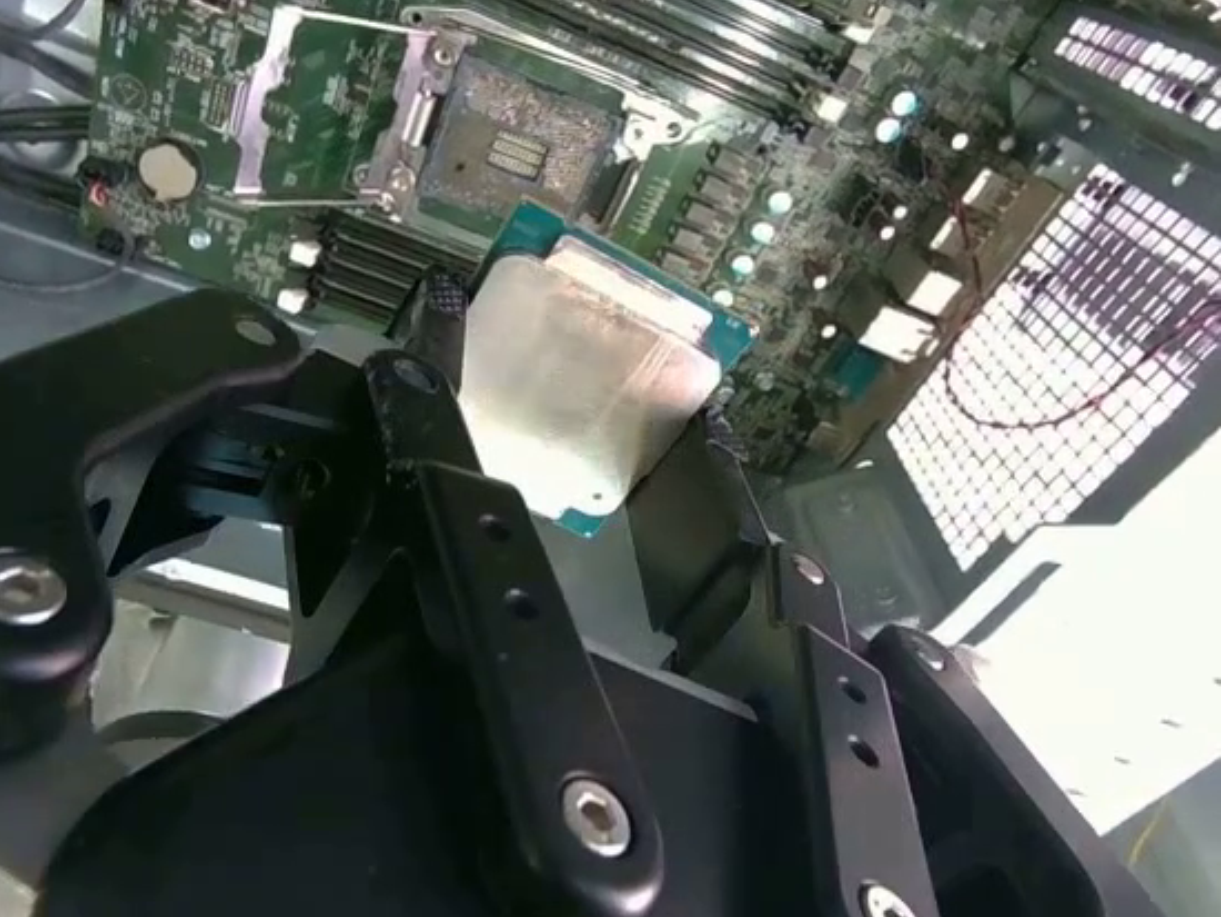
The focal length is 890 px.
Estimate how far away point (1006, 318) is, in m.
0.29
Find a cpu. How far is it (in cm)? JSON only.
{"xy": [582, 369], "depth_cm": 13.9}
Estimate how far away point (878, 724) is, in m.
0.09
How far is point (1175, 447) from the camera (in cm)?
21.1
